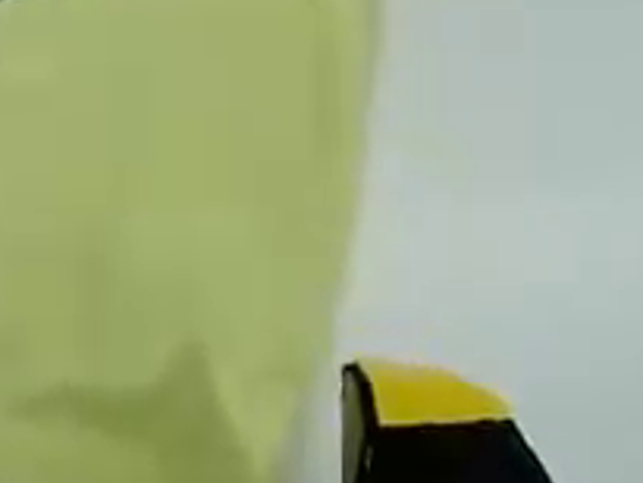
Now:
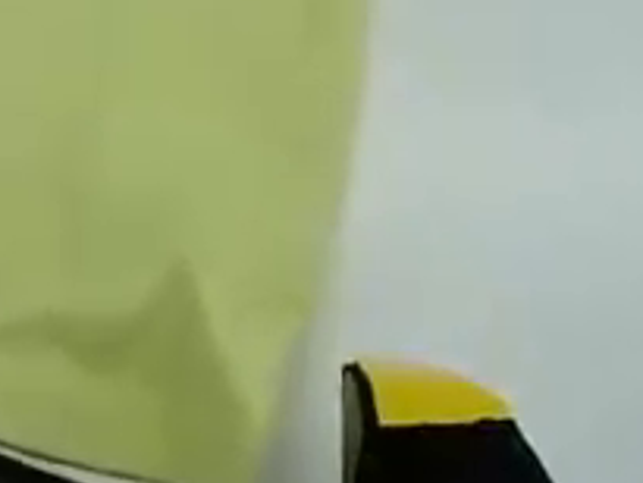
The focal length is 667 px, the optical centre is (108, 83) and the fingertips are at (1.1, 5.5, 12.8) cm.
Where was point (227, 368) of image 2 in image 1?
[236, 436]
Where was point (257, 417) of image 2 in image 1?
[263, 479]
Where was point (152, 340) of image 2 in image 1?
[165, 410]
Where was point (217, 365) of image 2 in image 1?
[227, 433]
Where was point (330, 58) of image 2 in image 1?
[332, 156]
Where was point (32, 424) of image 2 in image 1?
out of view
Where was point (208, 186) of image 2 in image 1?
[219, 272]
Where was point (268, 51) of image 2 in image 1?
[275, 150]
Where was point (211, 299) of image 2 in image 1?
[222, 373]
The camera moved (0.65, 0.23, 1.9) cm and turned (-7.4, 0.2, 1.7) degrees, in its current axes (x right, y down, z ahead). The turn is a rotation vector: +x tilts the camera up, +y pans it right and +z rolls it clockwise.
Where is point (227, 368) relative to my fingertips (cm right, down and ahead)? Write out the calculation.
Match in image 1: (236, 436)
Lens distortion: too large to triangulate
Estimated depth ≈ 15.2 cm
Right of the camera ≈ 2.9 cm
Down from the camera ≈ 7.0 cm
Offset = (right, down, depth) − fingertips = (2.9, 7.0, 15.2) − (1.1, 5.5, 12.8) = (1.8, 1.5, 2.4) cm
If I closed now, would that point be between the fingertips? no
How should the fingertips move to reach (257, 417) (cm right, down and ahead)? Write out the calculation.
Match in image 1: (263, 479)
Lens distortion: too large to triangulate
Estimated depth ≈ 14.2 cm
Right of the camera ≈ 3.5 cm
Down from the camera ≈ 8.0 cm
Offset = (right, down, depth) − fingertips = (3.5, 8.0, 14.2) − (1.1, 5.5, 12.8) = (2.4, 2.5, 1.4) cm
If I closed now, would that point be between the fingertips? no
